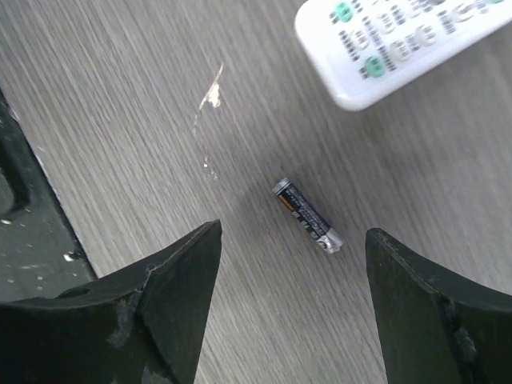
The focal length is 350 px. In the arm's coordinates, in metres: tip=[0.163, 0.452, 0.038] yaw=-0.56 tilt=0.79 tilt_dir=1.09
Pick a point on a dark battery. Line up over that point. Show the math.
Dark battery: pixel (286, 191)
Spot straight below the gripper: (296, 222)
Offset right in the image ≈ -0.004 m
Offset up in the image ≈ 0.016 m
Image right, in the arm's axes = (cos(yaw), sin(yaw)) = (cos(-0.56), sin(-0.56)) = (0.847, -0.531)
Image up, in the arm's axes = (-sin(yaw), cos(yaw)) = (0.531, 0.847)
Move = offset right × image right + offset up × image up = -0.004 × (0.847, -0.531) + 0.016 × (0.531, 0.847) = (0.005, 0.016) m
Goal = tip + move = (0.163, 0.452) + (0.005, 0.016) = (0.168, 0.468) m
Distance to move = √(0.005² + 0.016²) = 0.017 m
Lined up before moving (within 0.02 m)? 0.017 < 0.02, so yes
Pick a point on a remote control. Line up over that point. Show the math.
Remote control: pixel (375, 42)
Spot straight below the gripper: (296, 222)
Offset right in the image ≈ 0.033 m
Offset up in the image ≈ 0.077 m
Image right, in the arm's axes = (cos(yaw), sin(yaw)) = (cos(-0.56), sin(-0.56)) = (0.847, -0.531)
Image up, in the arm's axes = (-sin(yaw), cos(yaw)) = (0.531, 0.847)
Move = offset right × image right + offset up × image up = 0.033 × (0.847, -0.531) + 0.077 × (0.531, 0.847) = (0.069, 0.048) m
Goal = tip + move = (0.163, 0.452) + (0.069, 0.048) = (0.232, 0.500) m
Distance to move = √(0.069² + 0.048²) = 0.084 m
Lined up before moving (within 0.02 m)? 0.084 ≥ 0.02, so no
